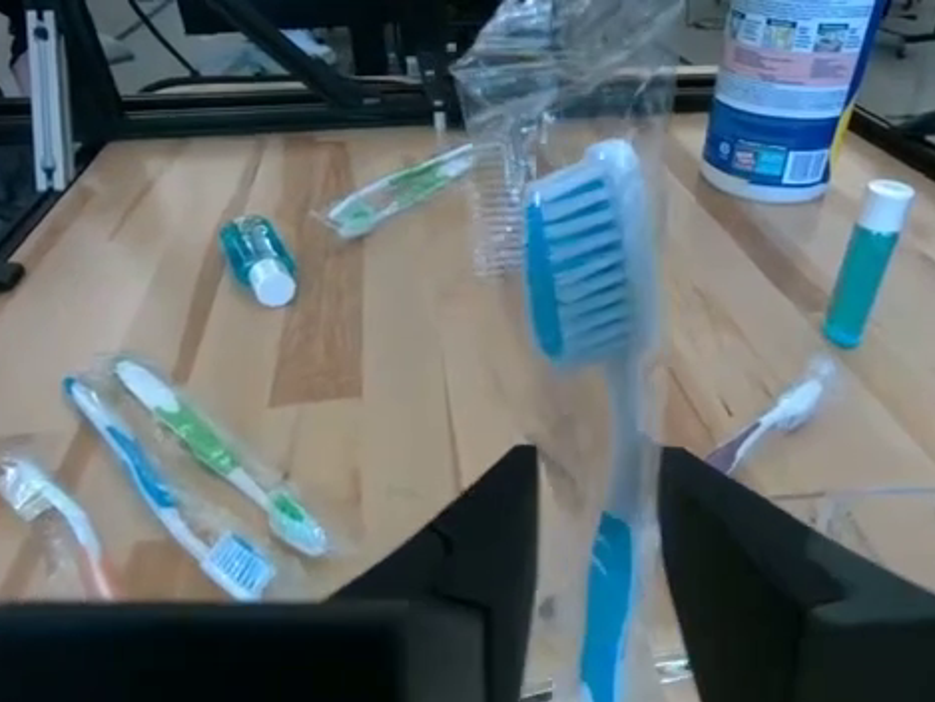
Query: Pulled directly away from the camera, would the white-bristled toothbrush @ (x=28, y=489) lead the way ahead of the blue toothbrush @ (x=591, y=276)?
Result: yes
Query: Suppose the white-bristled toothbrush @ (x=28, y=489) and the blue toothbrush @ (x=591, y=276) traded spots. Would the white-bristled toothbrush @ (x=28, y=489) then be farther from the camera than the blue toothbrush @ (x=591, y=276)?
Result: no
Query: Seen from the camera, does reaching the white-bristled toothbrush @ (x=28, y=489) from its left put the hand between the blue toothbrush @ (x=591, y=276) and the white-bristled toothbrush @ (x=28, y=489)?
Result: no
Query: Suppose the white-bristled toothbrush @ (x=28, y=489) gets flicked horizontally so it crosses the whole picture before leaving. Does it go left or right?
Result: right
